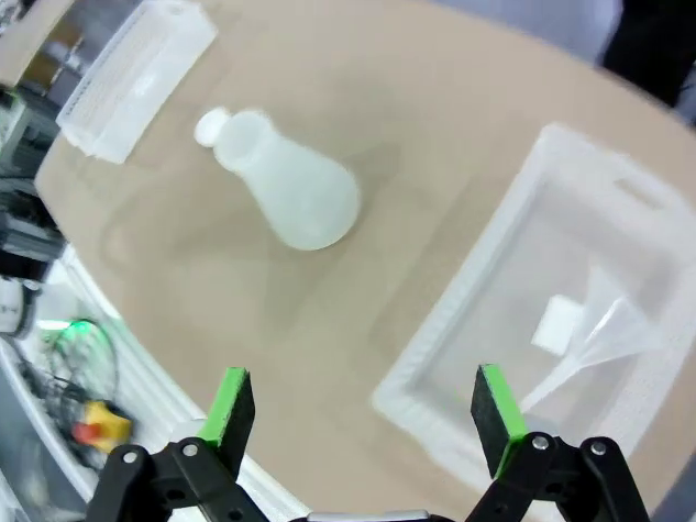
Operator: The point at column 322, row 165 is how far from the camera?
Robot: 0.365 meters
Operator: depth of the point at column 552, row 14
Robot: 1.294 meters
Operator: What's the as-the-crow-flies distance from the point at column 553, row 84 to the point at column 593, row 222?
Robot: 0.171 meters
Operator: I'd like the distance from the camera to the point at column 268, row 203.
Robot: 0.345 meters
